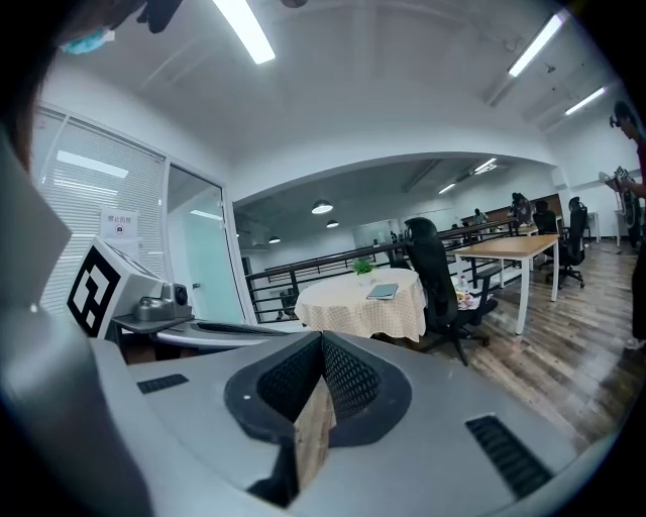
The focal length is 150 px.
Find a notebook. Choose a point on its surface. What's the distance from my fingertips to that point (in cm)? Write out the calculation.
Where the fingertips would meet: pixel (312, 328), depth ≈ 10.7 cm
Notebook: pixel (383, 292), depth ≈ 82.9 cm
Forward = object depth − fingertip depth = 82.9 − 10.7 = 72.2 cm
Right of the fingertips ≈ 35.6 cm
Down from the fingertips ≈ 15.1 cm
Total distance = √(forward² + right² + down²) = √(72.2² + 35.6² + 15.1²) = 81.9 cm
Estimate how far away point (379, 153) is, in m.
1.744
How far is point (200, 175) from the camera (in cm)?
144.8
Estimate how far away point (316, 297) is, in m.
1.103
